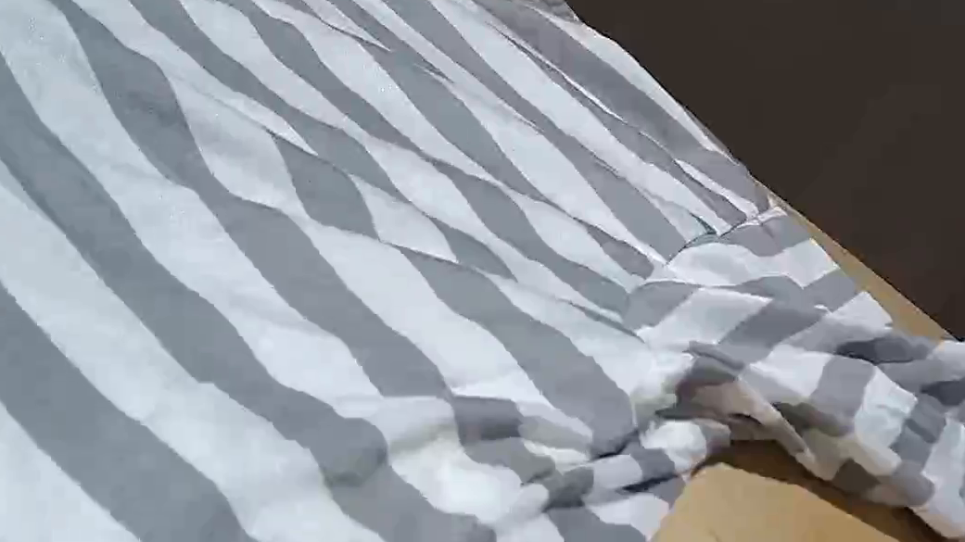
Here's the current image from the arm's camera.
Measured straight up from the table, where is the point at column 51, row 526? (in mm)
Approx. 0 mm.
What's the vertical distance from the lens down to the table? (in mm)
Approx. 111 mm.
